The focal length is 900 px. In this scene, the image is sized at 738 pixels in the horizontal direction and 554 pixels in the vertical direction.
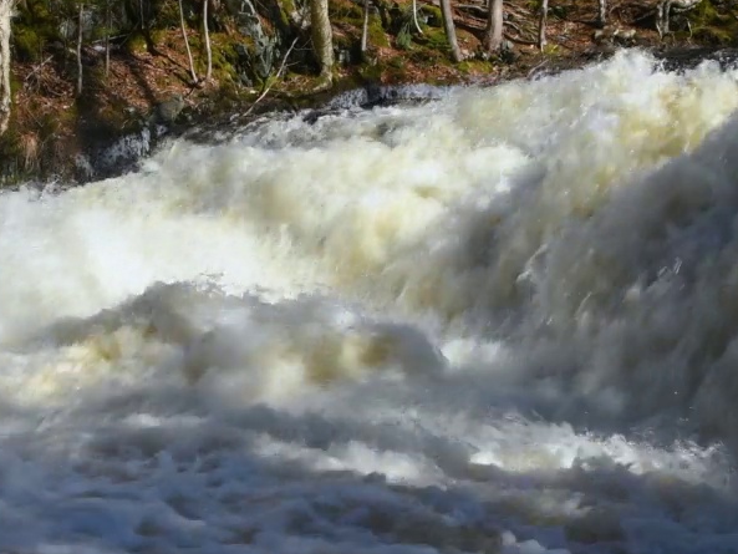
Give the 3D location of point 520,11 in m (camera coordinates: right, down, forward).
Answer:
(3.28, -5.83, 20.84)

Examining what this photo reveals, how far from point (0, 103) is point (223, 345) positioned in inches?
275

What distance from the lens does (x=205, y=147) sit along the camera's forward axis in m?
12.1

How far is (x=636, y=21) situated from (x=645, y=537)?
1758 cm

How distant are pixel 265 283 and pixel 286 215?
972 mm

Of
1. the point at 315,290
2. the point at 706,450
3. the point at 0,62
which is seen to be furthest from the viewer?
the point at 0,62

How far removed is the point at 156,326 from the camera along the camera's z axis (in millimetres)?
7209

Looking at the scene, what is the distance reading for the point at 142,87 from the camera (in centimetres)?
1360

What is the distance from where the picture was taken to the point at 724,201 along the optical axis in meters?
6.90

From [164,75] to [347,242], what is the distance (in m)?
6.57

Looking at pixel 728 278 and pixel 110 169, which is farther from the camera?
pixel 110 169

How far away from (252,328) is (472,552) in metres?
3.41

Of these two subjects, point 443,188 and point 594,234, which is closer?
point 594,234

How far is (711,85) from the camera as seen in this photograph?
26.6 feet

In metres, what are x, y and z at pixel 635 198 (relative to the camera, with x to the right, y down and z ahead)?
(2.05, -0.60, 7.37)

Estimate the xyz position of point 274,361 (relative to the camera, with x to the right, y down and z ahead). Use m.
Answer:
(-0.71, 0.64, 6.65)

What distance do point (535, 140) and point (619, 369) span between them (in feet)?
10.7

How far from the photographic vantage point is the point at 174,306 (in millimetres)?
7334

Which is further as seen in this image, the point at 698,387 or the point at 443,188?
the point at 443,188

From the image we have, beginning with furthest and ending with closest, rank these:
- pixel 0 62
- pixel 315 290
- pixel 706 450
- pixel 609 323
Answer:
pixel 0 62, pixel 315 290, pixel 609 323, pixel 706 450

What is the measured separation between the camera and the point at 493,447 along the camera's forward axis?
17.7 ft

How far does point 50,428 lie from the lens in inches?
224

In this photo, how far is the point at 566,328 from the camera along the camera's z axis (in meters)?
6.97
